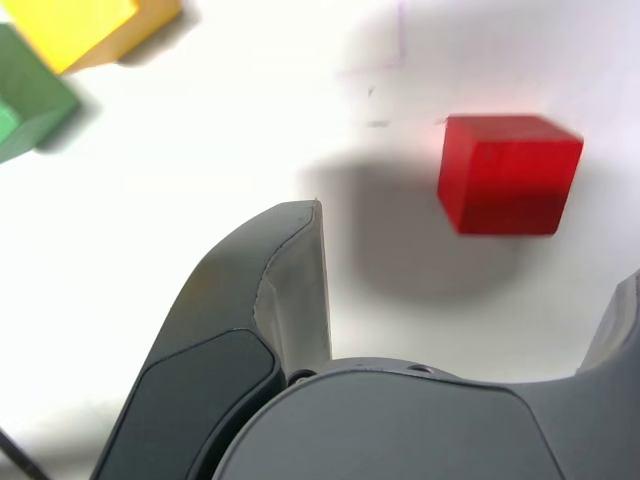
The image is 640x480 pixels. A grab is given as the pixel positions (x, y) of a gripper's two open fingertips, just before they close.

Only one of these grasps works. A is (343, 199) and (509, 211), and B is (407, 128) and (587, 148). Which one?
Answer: B

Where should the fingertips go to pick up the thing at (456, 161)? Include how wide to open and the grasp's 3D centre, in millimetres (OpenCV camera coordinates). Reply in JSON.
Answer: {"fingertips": [[421, 217], [572, 98]], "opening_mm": 78, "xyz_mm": [78, -35, 174]}

